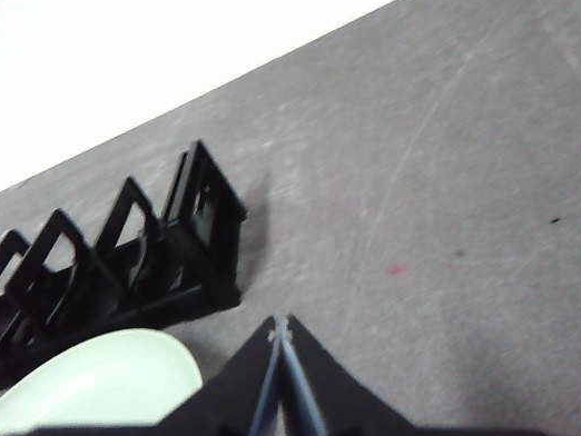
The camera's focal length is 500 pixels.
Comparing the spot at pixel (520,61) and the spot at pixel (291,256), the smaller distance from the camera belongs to the spot at pixel (291,256).
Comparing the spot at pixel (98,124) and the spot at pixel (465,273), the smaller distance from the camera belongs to the spot at pixel (465,273).
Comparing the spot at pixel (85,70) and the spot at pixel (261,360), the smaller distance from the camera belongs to the spot at pixel (261,360).
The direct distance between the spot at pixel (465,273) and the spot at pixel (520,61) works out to 0.236m.
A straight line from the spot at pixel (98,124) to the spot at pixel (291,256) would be 0.573m long.
